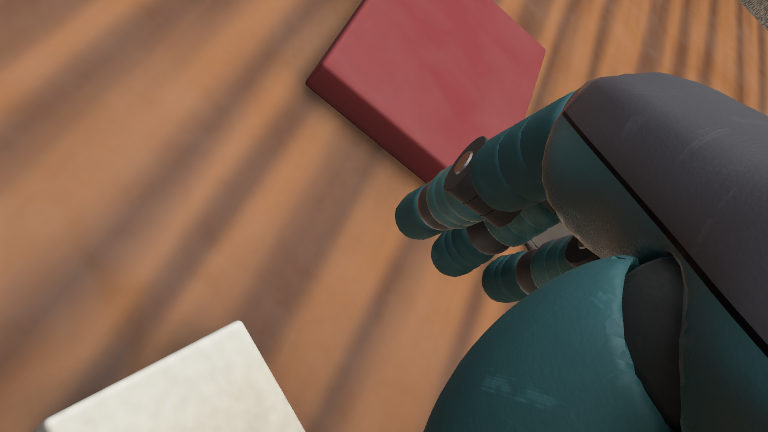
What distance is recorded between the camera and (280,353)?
0.887 feet

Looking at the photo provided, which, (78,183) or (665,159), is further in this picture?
(78,183)

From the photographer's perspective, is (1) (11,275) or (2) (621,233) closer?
(2) (621,233)

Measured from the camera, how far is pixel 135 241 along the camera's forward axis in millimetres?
257

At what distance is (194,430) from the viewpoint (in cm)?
22.1

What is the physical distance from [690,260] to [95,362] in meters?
0.202

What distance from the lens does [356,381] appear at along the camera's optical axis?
284 mm

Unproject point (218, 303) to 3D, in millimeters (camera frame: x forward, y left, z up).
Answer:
(265, 60, -32)

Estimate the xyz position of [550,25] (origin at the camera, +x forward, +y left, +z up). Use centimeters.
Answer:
(51.2, -11.7, 13.4)

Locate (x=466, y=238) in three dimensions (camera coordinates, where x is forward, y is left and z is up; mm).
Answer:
(202, -23, -6)

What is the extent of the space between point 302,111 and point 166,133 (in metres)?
0.070

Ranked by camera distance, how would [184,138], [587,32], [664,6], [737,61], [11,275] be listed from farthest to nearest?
[737,61], [664,6], [587,32], [184,138], [11,275]

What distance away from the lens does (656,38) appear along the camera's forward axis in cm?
61.2

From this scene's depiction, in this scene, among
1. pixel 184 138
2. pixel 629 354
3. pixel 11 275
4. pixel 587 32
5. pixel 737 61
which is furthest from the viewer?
pixel 737 61

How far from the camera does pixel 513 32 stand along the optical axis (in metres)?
0.440

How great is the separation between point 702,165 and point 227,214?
0.728ft

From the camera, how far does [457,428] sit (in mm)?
89

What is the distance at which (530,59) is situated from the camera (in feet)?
1.436

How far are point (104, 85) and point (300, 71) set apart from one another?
0.316 ft

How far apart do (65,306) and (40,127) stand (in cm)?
6.7

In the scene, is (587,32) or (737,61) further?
(737,61)

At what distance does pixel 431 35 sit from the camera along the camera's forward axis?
15.28 inches

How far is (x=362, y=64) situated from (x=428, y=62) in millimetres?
46
